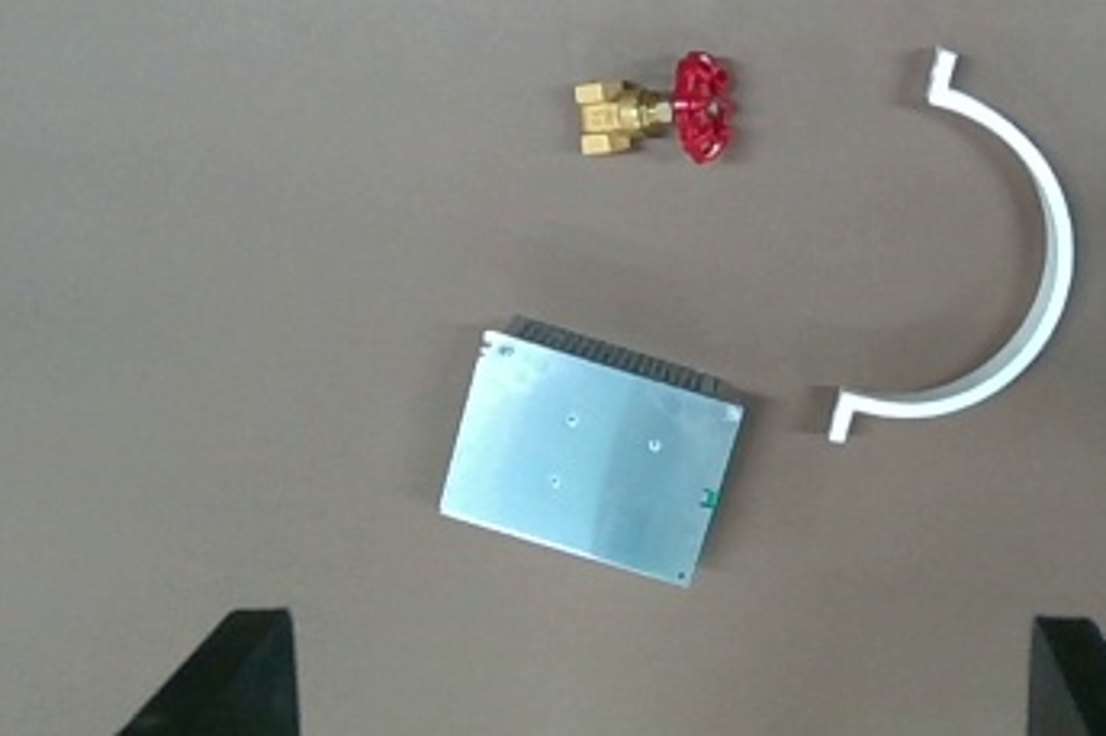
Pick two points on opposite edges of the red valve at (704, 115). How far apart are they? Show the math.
Physical size ~ 5.0 cm
Opposite edges: (704, 53), (704, 162)
Apparent size = 162 - 53 = 109 px
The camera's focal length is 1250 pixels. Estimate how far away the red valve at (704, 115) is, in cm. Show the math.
Depth = focal length * physical size / apparent size = 1250 * 5.0 / 109 = 57.3 cm
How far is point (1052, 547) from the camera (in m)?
0.643
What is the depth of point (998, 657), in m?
0.655
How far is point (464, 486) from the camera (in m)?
0.615
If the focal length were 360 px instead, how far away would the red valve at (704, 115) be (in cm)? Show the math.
Depth = focal length * physical size / apparent size = 360 * 5.0 / 109 = 16.5 cm
